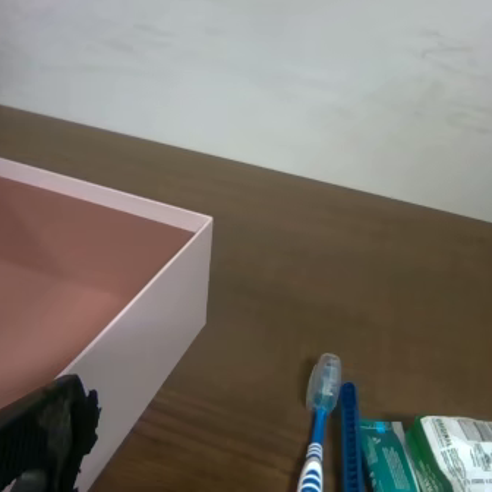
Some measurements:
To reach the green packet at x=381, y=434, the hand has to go right.
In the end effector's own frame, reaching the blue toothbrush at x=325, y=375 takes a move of 5 mm right, 147 mm down and 171 mm forward.
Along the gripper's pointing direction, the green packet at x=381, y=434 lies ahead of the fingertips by 142 mm.
